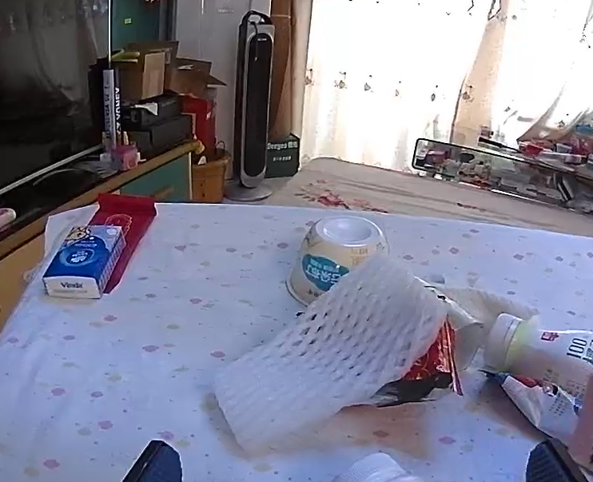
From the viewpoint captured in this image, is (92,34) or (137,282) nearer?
(137,282)

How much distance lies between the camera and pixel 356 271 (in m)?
0.317

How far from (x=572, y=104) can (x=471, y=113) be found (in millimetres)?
613

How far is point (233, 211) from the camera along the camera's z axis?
0.501m

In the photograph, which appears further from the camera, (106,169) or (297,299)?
(106,169)

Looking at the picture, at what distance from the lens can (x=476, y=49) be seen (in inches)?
100.35

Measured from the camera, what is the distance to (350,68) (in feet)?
9.137

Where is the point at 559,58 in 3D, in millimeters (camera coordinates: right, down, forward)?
(1440, -1099, 2379)

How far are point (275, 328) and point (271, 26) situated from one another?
7.470 ft

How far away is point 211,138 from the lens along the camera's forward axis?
2448 mm

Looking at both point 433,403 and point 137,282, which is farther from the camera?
point 137,282

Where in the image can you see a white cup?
(337,267)

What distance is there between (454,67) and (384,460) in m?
2.798

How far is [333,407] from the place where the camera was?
25.1 cm

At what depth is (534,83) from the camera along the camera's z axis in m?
2.501

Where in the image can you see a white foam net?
(337, 347)

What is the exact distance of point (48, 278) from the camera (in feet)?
1.248

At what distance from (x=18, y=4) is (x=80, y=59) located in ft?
1.335

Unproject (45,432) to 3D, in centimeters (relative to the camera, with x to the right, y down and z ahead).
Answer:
(-15.7, 11.0, 25.7)

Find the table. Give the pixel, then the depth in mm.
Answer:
(113,403), 285 mm

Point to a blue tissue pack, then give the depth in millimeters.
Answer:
(85, 271), 383 millimeters
